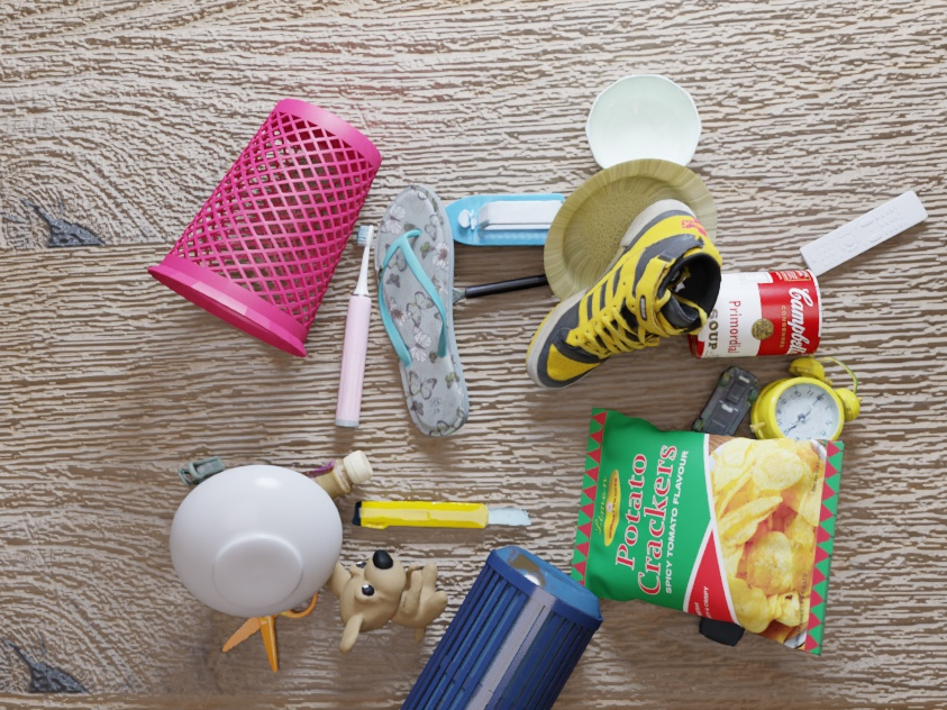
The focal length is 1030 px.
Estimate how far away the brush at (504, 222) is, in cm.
109.2
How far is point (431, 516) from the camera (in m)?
1.09
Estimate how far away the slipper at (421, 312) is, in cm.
109.3
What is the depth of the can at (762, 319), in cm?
104.4
